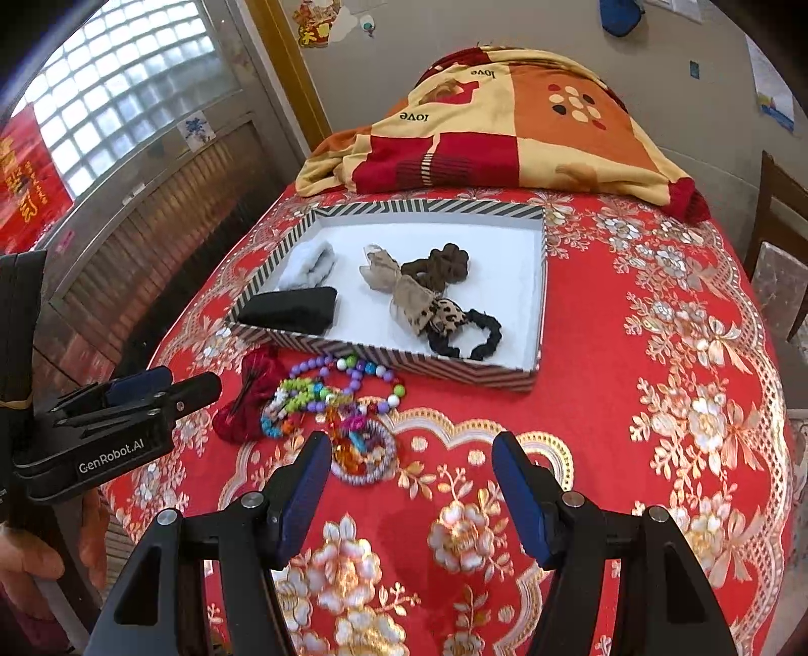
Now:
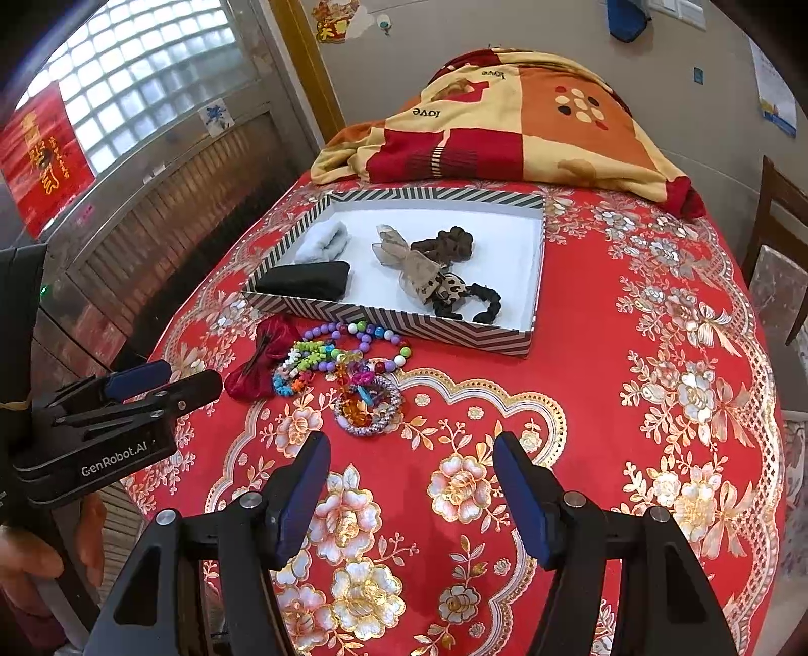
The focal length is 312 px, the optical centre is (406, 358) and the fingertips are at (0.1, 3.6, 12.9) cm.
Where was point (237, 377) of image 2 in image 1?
[225, 416]
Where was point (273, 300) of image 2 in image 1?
[257, 332]
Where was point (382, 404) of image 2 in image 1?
[376, 449]
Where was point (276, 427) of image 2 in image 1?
[268, 471]
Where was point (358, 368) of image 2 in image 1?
[349, 409]
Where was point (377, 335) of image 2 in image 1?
[369, 371]
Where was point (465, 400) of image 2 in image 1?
[465, 444]
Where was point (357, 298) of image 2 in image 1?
[345, 329]
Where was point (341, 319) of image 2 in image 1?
[329, 353]
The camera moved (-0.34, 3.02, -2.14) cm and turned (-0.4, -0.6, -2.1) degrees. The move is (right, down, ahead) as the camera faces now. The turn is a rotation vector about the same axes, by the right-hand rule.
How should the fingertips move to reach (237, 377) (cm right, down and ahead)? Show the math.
In image 1: (225, 416)
Lens distortion: too large to triangulate
Estimated depth ≈ 29.6 cm
Right of the camera ≈ -17.9 cm
Down from the camera ≈ 2.0 cm
From the fingertips = (right, down, depth) - fingertips = (-17.9, 2.0, 29.6) - (0.1, 3.6, 12.9) = (-18.0, -1.6, 16.7) cm
Is that point where the fingertips would close? no
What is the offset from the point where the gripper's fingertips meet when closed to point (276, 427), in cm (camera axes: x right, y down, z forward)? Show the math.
In image 1: (268, 471)
Lens distortion: too large to triangulate
Estimated depth ≈ 26.8 cm
Right of the camera ≈ -12.1 cm
Down from the camera ≈ 6.4 cm
From the fingertips = (right, down, depth) - fingertips = (-12.1, 6.4, 26.8) - (0.1, 3.6, 12.9) = (-12.2, 2.8, 13.9) cm
Is that point where the fingertips would close? no
